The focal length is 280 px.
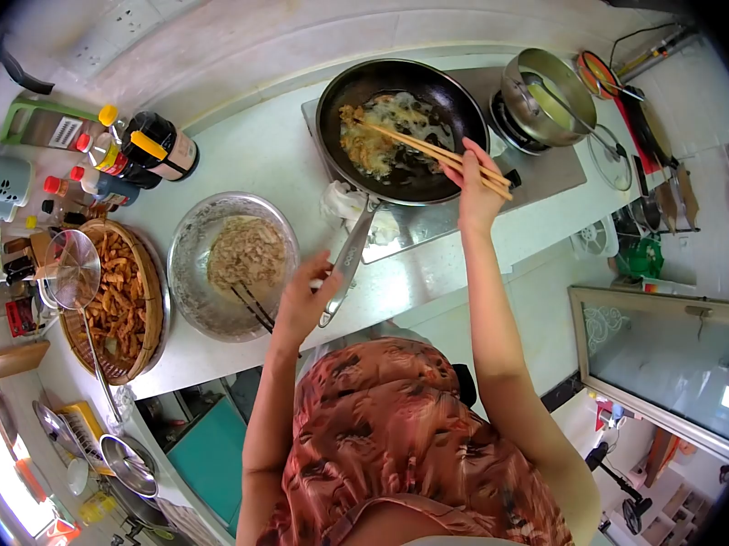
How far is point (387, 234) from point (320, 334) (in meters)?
0.242

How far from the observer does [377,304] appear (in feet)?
1.890

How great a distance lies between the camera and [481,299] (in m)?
0.351

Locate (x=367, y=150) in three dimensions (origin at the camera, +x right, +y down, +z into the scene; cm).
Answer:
(0.8, -23.0, 48.9)

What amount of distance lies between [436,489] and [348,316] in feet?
1.305

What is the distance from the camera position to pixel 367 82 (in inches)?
18.39

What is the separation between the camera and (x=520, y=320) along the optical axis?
1355mm

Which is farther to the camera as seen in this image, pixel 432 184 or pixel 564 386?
pixel 564 386

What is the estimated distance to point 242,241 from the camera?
51.8 cm

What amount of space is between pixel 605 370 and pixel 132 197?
225.9 cm

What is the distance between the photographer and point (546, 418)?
238mm

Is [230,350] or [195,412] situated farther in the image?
[195,412]

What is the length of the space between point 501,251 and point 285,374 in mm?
515

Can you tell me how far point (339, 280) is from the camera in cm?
36.5

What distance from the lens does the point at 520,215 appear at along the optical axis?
22.68 inches

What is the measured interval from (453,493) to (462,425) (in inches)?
3.88

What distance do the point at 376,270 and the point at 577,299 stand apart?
1.434 m

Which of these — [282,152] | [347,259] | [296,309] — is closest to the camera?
[296,309]

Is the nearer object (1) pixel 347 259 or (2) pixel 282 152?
(1) pixel 347 259

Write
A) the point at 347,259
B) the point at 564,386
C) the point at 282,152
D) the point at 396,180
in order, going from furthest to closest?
1. the point at 564,386
2. the point at 282,152
3. the point at 396,180
4. the point at 347,259

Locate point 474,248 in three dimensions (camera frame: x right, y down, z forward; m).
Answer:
(0.143, -0.032, 0.344)

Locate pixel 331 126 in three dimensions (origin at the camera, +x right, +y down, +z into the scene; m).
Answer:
(-0.059, -0.271, 0.463)

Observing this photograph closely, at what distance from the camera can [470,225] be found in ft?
1.120
